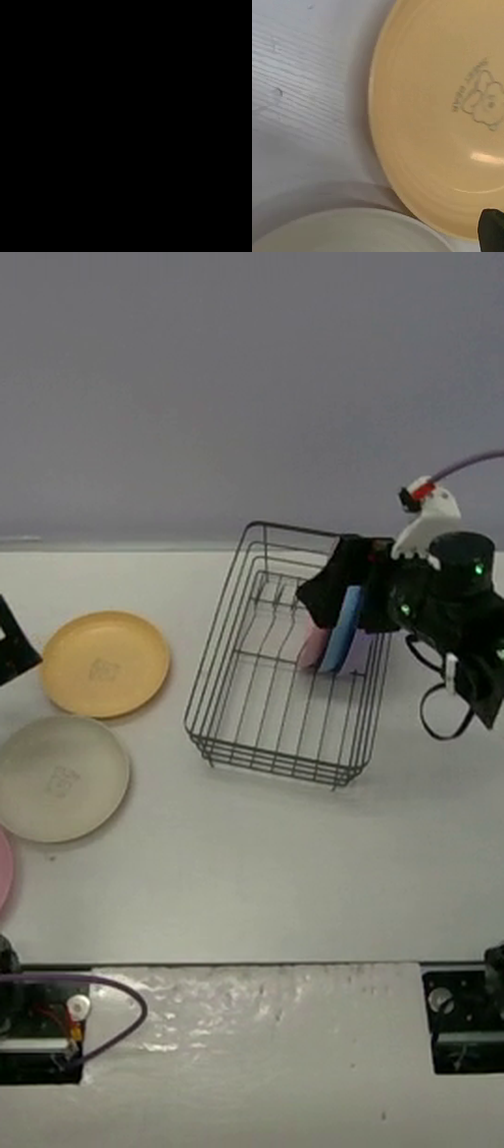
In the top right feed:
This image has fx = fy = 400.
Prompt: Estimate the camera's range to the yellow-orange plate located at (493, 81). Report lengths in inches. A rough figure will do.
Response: 11 in from the camera.

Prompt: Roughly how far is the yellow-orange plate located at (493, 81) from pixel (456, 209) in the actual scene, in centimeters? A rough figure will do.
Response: Straight line: 9 cm.

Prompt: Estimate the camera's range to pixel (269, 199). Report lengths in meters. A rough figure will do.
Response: Somewhere near 0.24 m.

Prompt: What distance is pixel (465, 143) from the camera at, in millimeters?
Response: Close to 285 mm.

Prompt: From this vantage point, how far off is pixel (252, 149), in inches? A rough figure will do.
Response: Around 9 in.

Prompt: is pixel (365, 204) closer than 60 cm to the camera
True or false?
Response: True.

